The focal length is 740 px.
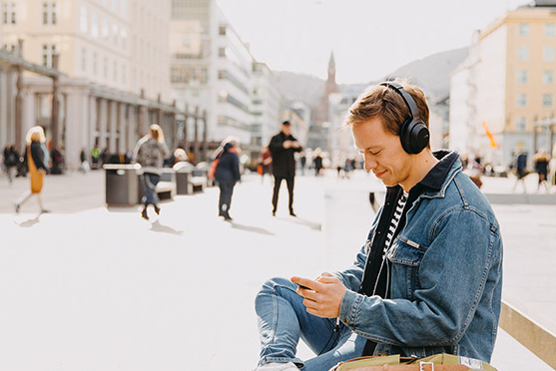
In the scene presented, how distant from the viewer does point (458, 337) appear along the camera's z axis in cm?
228

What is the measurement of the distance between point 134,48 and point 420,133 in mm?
61466

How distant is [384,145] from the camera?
240 centimetres

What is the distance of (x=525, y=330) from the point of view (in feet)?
15.6

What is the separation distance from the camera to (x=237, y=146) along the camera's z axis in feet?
49.9

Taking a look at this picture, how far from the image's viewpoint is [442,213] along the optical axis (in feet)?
7.42

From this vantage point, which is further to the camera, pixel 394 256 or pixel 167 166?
pixel 167 166

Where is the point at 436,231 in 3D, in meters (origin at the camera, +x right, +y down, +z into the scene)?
(0.49, 0.14, 2.27)

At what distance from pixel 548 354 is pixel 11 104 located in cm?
3898

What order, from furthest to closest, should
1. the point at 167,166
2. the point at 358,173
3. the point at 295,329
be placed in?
the point at 358,173 → the point at 167,166 → the point at 295,329

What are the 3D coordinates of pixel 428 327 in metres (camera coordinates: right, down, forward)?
(0.45, 0.43, 2.23)

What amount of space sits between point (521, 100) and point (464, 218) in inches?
3196

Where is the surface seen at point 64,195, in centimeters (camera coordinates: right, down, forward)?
(-593, 29, 2079)

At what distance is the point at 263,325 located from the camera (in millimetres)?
2892

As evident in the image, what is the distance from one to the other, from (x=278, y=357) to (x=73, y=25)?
49.5 metres

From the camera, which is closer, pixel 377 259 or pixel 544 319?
pixel 377 259

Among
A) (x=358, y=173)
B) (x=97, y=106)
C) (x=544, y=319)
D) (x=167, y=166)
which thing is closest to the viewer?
(x=544, y=319)

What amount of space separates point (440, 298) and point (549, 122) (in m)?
52.7

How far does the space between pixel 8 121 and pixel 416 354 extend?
40.5 metres

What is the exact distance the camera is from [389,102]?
7.82ft

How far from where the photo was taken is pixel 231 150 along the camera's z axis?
14879 millimetres

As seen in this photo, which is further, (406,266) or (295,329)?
(295,329)

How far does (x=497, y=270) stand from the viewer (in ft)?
7.76
